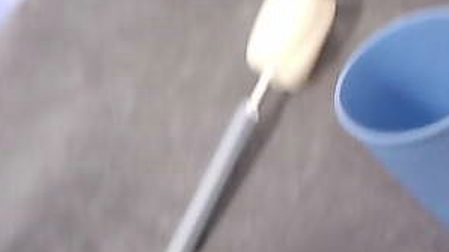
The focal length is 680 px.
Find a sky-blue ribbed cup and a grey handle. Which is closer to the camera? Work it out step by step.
Sky-blue ribbed cup: pixel (422, 95), depth ≈ 38.3 cm
Grey handle: pixel (187, 233), depth ≈ 49.0 cm
Compare the depths: 38.3 < 49.0
Closer to the camera: sky-blue ribbed cup
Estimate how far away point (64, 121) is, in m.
0.679
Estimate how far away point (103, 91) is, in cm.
67.7
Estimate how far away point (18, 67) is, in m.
0.802
